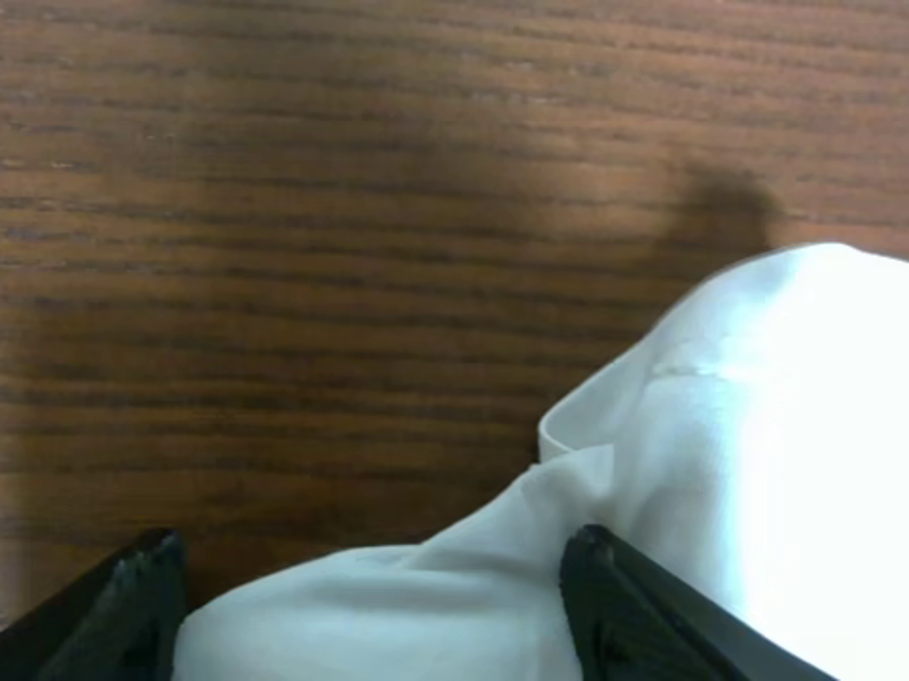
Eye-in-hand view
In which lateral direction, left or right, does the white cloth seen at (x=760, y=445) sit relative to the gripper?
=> right
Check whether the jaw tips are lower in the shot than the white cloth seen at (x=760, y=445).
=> yes
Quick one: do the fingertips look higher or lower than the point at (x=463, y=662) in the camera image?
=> higher
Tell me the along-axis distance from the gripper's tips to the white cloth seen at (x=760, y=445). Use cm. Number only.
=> 0.8
